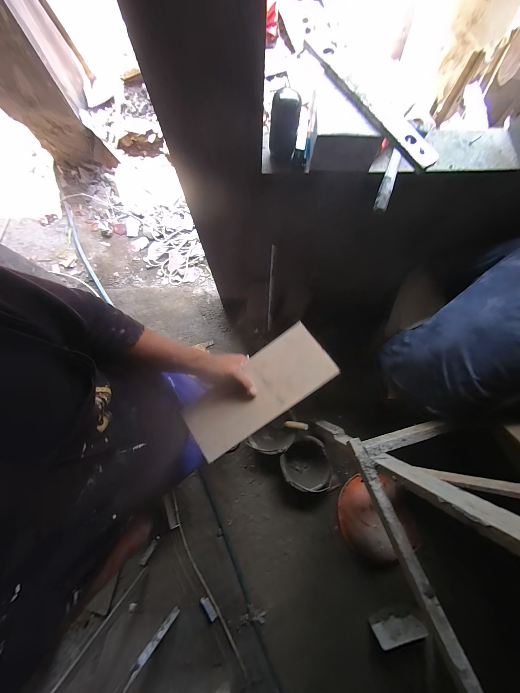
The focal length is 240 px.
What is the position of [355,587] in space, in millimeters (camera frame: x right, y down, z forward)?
(507, 1278, 1267)

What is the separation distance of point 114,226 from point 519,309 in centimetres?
213.1

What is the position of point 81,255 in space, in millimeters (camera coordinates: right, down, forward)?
(-1190, -608, 1590)

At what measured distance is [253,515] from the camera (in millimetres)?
1295

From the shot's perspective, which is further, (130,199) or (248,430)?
(130,199)

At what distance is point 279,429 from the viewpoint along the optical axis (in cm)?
134.4

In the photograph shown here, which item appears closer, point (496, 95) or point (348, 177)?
point (348, 177)

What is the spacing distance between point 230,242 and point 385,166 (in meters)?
0.51

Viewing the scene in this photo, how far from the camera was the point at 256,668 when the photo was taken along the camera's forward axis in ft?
3.73

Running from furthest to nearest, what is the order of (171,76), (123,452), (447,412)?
(447,412) > (171,76) > (123,452)

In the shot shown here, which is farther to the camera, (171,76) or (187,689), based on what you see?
(187,689)

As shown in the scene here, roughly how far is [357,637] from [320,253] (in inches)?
71.14

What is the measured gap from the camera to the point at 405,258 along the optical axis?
1.11 metres

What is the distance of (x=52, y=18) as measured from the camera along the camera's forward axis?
1.22 metres

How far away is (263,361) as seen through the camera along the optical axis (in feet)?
1.59

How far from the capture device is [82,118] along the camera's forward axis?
1421 millimetres

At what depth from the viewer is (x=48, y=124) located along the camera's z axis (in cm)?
143.4

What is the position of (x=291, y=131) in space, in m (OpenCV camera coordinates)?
(0.076, -0.516, 0.573)

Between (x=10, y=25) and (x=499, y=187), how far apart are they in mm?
2038

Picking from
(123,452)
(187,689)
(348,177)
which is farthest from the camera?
(187,689)

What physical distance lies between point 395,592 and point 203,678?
984mm

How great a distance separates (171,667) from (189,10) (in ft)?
6.97

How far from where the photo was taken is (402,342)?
94.8 centimetres
